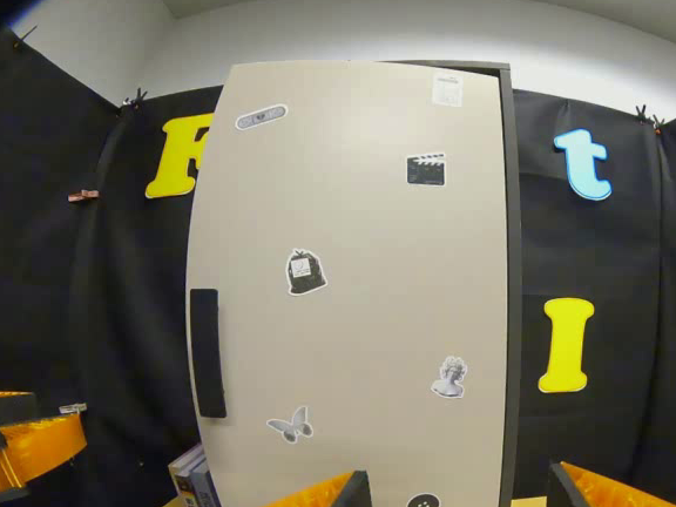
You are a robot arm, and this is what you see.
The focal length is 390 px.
- foreground pick, pixel (542, 404) vs pixel (569, 40): pixel (542, 404)
- pixel (630, 46) depth: 107.5 centimetres
- camera range to pixel (561, 277): 90.5 centimetres
- shallower of pixel (674, 235) and pixel (561, 103): pixel (674, 235)
